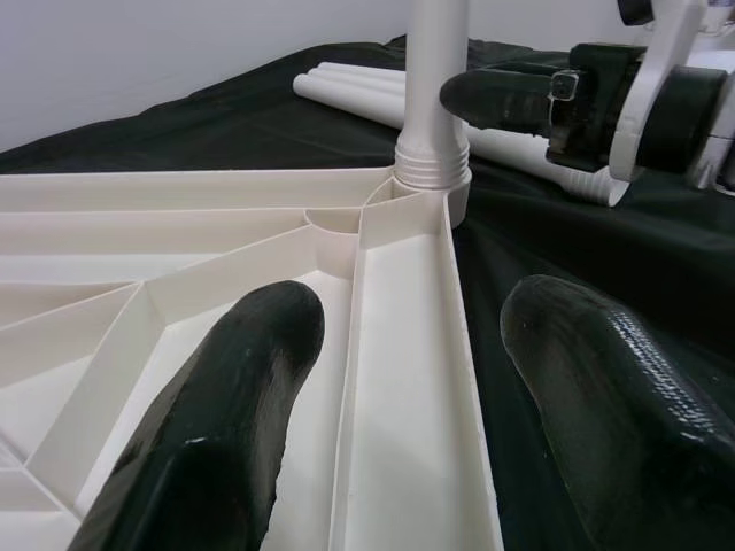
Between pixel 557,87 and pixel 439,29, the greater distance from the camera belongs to pixel 439,29.
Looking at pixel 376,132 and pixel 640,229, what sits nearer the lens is pixel 640,229.
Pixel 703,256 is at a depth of 26 centimeters.
